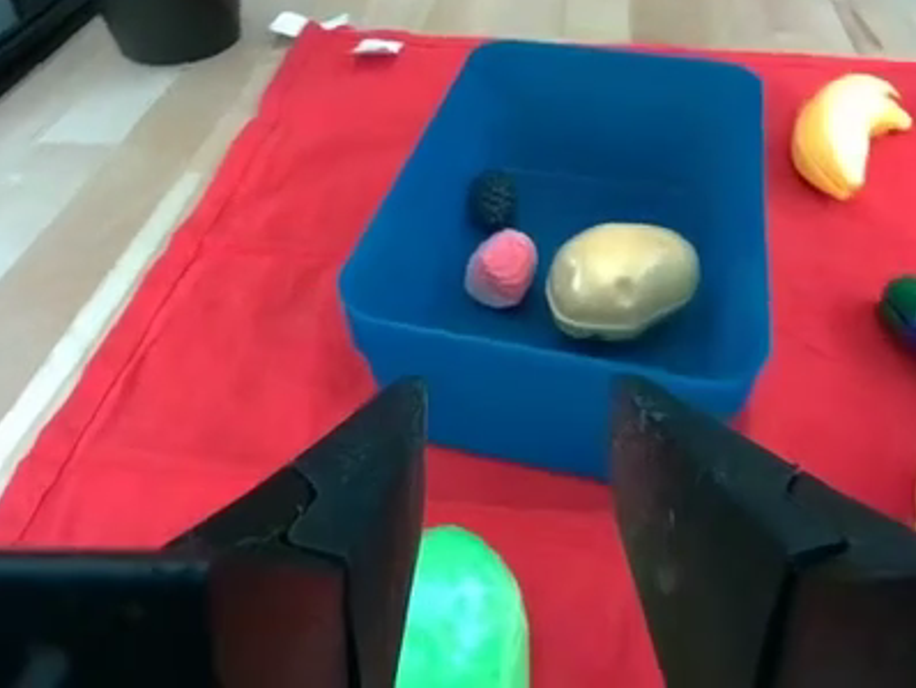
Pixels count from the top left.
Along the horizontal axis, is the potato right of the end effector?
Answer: Yes
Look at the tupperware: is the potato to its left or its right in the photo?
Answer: right
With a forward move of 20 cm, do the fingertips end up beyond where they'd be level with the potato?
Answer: Yes
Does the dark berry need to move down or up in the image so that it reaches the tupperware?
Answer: down
